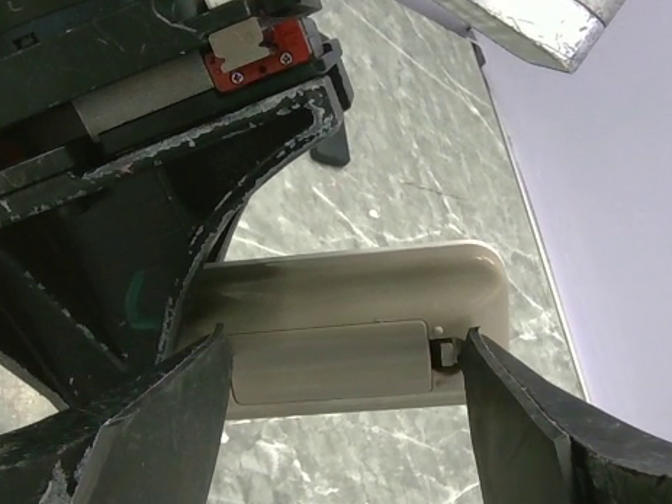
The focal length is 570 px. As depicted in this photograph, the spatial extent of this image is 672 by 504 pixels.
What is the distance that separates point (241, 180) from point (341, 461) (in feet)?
1.095

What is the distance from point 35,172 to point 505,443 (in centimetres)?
10.3

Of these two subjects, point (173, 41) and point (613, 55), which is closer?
point (173, 41)

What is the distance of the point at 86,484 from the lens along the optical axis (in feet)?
0.251

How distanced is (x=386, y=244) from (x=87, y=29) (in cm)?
45.4

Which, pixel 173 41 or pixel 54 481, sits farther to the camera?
pixel 173 41

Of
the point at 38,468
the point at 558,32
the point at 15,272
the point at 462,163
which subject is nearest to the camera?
the point at 38,468

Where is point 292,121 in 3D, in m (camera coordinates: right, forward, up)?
(-0.008, 0.111, 0.025)

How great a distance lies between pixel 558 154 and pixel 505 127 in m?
0.090

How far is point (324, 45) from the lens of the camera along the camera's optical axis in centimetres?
13.8

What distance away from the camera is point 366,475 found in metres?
0.413

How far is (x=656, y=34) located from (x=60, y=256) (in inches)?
28.17

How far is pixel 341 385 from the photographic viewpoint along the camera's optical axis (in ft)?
0.505

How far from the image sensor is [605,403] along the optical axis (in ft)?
2.135

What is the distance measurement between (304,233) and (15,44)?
14.36 inches

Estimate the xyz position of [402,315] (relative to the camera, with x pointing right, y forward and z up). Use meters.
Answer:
(0.017, 0.148, -0.017)

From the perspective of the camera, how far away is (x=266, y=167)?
4.44 inches

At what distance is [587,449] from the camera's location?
73mm

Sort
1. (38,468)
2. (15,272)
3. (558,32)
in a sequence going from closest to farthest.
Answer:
(38,468) → (558,32) → (15,272)

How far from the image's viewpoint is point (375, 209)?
54.3cm

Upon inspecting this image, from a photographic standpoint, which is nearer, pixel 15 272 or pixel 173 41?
pixel 173 41

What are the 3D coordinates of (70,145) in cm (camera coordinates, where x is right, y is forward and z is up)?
(-5.1, 11.3, 2.0)

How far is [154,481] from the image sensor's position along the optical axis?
0.099 m
